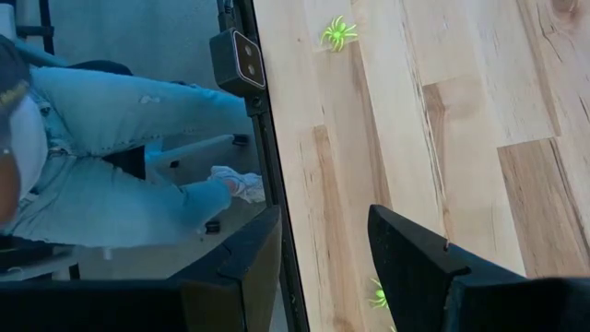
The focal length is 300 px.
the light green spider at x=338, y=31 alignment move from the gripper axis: 1.0 inches right and 2.9 inches up
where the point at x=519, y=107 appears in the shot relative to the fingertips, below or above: above
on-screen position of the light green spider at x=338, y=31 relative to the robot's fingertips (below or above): above
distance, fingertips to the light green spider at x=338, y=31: 8.8 inches
